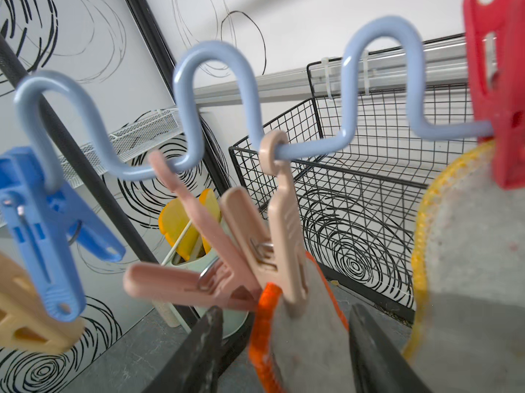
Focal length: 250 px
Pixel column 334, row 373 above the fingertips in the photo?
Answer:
no
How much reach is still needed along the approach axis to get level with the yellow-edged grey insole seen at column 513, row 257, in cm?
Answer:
0.9 cm
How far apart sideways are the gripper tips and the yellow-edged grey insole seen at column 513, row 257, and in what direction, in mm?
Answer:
87 mm right
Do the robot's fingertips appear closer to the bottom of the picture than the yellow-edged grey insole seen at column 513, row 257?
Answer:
yes
